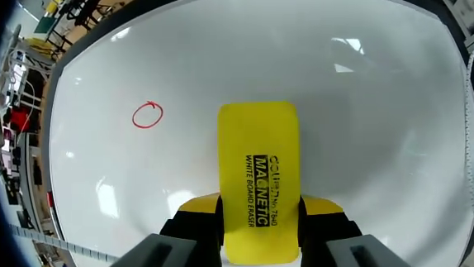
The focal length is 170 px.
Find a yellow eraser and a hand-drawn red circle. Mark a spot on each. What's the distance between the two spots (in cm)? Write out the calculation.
Yellow eraser: pixel (258, 131), depth ≈ 9.3 cm
Hand-drawn red circle: pixel (154, 105), depth ≈ 14.8 cm
Gap in the image plane ≈ 10.5 cm
Depth gap = 14.8 − 9.3 = 5.5 cm
Total distance = √(gap in the image plane² + depth gap²) = √(10.5² + 5.5²) = 11.9 cm
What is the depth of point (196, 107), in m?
0.144
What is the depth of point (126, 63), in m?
0.163
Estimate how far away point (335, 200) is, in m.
0.122
